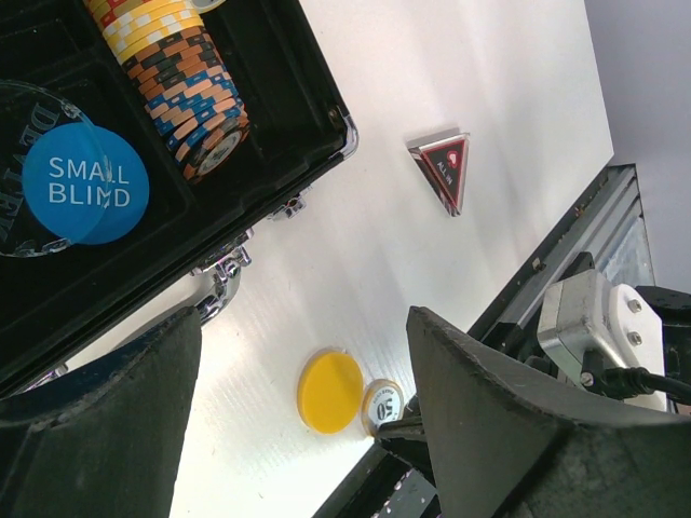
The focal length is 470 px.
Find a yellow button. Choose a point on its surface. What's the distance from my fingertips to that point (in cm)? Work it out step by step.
Where the fingertips would meet: at (304, 315), depth ≈ 14.9 cm
Yellow button: at (330, 391), depth ≈ 28.6 cm
Ahead = object depth − fingertip depth = 28.6 − 14.9 = 13.7 cm
Right of the fingertips ≈ 1.5 cm
Down from the fingertips ≈ 6.3 cm
Straight-line distance = √(ahead² + right² + down²) = √(13.7² + 1.5² + 6.3²) = 15.2 cm
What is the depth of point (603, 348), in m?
0.172
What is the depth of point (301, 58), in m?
0.238
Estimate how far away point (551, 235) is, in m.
0.497
